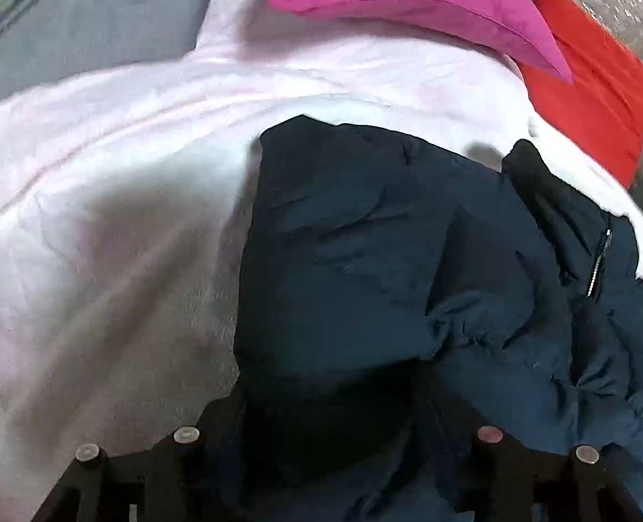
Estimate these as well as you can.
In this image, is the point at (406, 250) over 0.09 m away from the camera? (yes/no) Yes
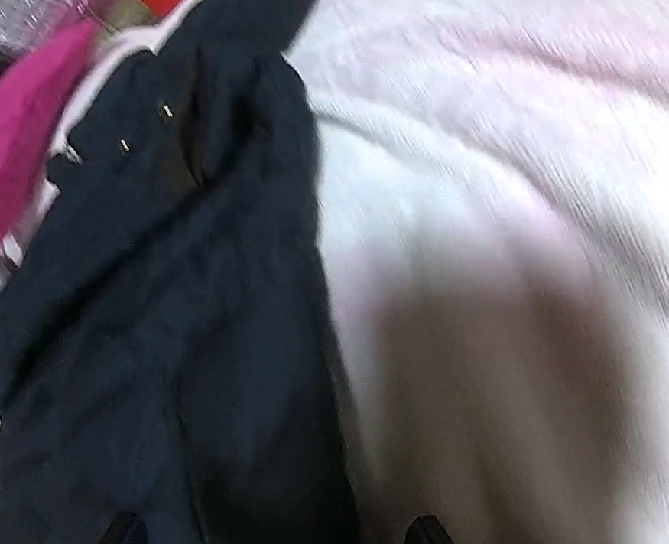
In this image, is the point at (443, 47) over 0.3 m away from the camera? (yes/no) No
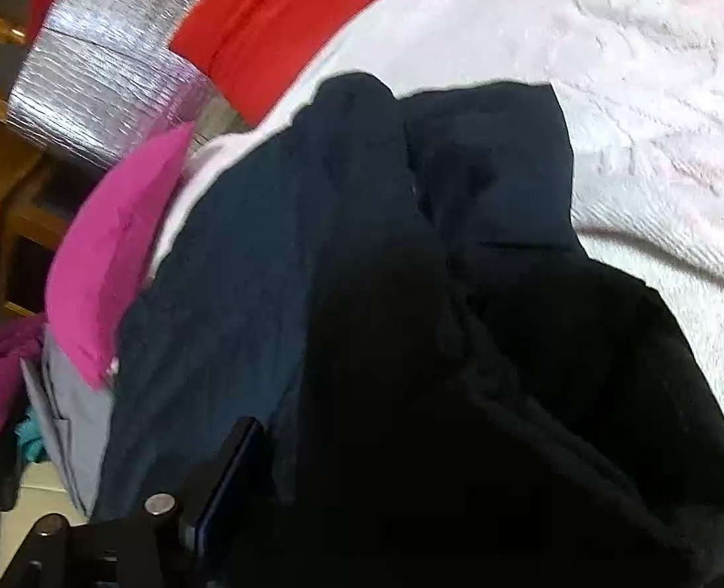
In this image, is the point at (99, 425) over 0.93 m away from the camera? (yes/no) No
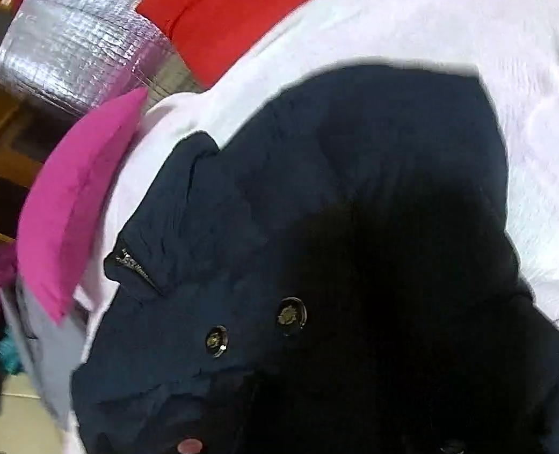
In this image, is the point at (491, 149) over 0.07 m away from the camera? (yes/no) Yes
